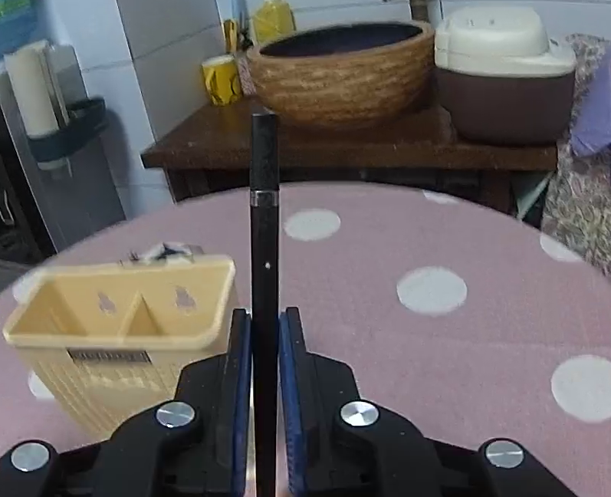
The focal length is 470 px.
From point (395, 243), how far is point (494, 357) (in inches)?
7.82

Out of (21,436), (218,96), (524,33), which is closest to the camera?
(21,436)

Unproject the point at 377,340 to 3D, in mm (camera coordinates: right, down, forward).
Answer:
(65, 84, 418)

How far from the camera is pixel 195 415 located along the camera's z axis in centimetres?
8.0

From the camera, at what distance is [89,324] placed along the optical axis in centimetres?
31.2

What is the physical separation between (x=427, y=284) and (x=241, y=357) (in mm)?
395

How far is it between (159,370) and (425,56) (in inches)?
28.80

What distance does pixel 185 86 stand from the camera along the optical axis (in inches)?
41.41

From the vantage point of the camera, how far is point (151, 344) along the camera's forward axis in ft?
0.760

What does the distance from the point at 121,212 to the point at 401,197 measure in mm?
782

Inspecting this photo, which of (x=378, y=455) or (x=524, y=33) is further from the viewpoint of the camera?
(x=524, y=33)

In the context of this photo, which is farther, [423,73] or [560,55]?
[423,73]

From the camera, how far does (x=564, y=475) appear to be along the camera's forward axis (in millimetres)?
271

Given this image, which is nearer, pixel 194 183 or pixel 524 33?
pixel 524 33

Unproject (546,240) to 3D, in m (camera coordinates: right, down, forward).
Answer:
(0.276, -0.004, 0.488)

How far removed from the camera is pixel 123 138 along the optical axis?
3.259ft

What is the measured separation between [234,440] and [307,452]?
0.013 meters

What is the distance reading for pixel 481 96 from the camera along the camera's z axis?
0.635 metres

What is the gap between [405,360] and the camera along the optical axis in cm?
39.4

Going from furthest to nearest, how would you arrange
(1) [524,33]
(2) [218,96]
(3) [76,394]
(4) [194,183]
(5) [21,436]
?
1. (2) [218,96]
2. (4) [194,183]
3. (1) [524,33]
4. (5) [21,436]
5. (3) [76,394]

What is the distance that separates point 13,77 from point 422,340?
2.626 feet

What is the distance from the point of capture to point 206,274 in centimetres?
28.9

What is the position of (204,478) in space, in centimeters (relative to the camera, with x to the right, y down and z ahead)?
(-1.6, 3.9, 7.0)
